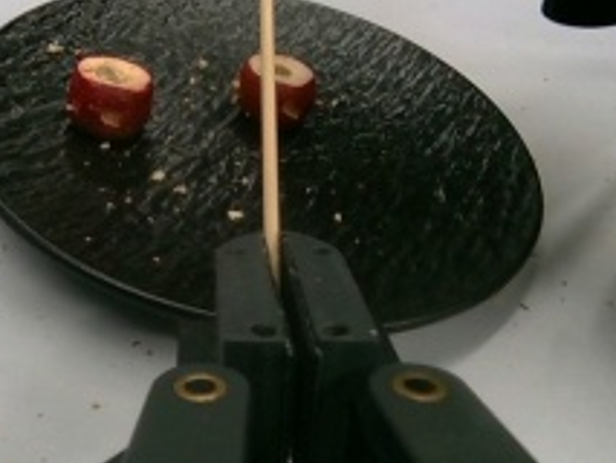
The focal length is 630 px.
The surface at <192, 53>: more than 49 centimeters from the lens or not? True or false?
false
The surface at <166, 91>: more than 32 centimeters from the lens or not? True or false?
false
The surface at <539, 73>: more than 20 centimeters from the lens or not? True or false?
true
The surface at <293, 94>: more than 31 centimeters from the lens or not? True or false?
false
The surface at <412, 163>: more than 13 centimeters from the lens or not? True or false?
true
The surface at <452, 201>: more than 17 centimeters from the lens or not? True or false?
true
